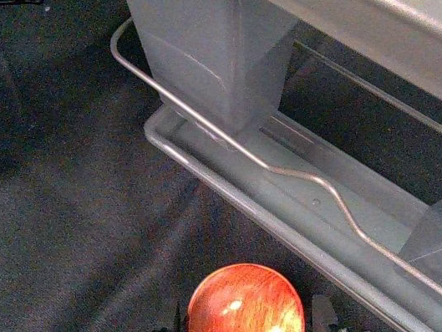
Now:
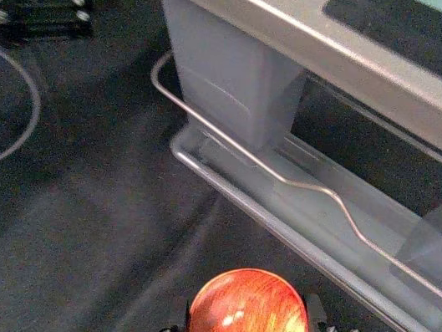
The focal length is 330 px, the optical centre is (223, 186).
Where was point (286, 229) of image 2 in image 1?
[274, 221]
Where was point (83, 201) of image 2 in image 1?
[47, 194]
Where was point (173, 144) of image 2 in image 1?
[147, 128]
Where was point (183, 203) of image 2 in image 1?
[160, 193]
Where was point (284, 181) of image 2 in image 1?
[268, 168]
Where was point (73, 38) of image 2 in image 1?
[19, 2]
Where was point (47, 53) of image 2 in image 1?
[5, 27]
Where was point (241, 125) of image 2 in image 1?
[215, 101]
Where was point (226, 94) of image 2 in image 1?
[195, 63]
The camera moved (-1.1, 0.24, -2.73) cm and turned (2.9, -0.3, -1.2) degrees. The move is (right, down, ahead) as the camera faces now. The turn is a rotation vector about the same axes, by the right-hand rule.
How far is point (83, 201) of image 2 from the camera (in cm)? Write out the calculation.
Same point in image 1: (47, 194)
Lens distortion: small
With the camera's turn undone = (47, 194) rotated by (-2.9, 0.3, 1.2) degrees = (49, 207)
Shift in x = 49 − 83 = -34 px
Pixels from centre = 49 − 223 = -174 px
Depth = (focal length × move right − pixels from centre × move ahead) / shift = (330 × (-1.1) − (-174) × (-2.73)) / (-34) = (-363 − 475.02) / (-34) = -838.02 / (-34) = 24.6 cm
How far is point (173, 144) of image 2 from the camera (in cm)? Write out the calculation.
Same point in image 1: (147, 128)
Lens distortion: small
With the camera's turn undone = (147, 128) rotated by (-2.9, 0.3, 1.2) degrees = (150, 144)
Shift in x = 150 − 173 = -23 px
Pixels from centre = 150 − 223 = -73 px
Depth = (focal length × move right − pixels from centre × move ahead) / shift = (330 × (-1.1) − (-73) × (-2.73)) / (-23) = (-363 − 199.29) / (-23) = -562.29 / (-23) = 24.4 cm
